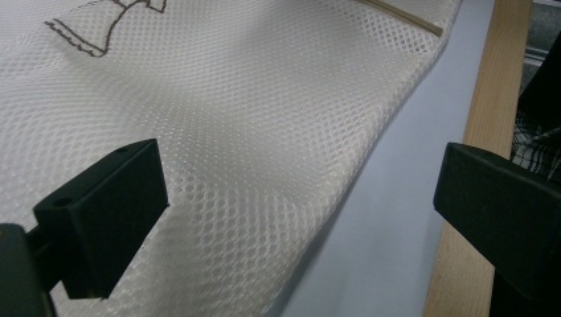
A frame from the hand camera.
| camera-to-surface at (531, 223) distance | 7 cm. |
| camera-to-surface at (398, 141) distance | 16 cm. |
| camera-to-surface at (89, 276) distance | 6 cm. |
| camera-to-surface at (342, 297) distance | 12 cm. |
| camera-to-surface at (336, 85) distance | 17 cm. |
